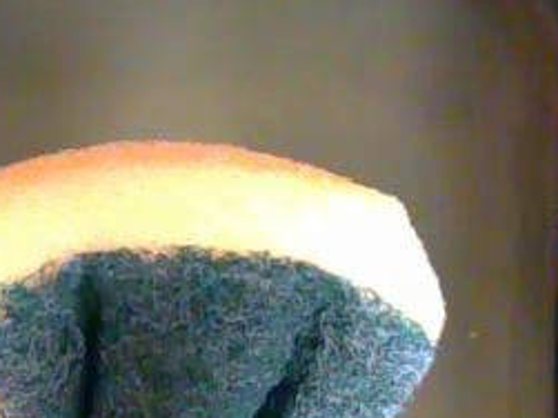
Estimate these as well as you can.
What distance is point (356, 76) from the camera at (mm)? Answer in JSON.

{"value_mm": 152}

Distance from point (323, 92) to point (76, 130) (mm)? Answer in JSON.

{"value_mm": 51}

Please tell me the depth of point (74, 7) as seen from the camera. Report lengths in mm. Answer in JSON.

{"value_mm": 146}

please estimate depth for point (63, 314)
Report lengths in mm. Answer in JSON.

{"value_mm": 65}

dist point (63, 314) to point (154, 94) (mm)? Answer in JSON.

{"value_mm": 88}

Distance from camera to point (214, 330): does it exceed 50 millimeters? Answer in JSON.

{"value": true}

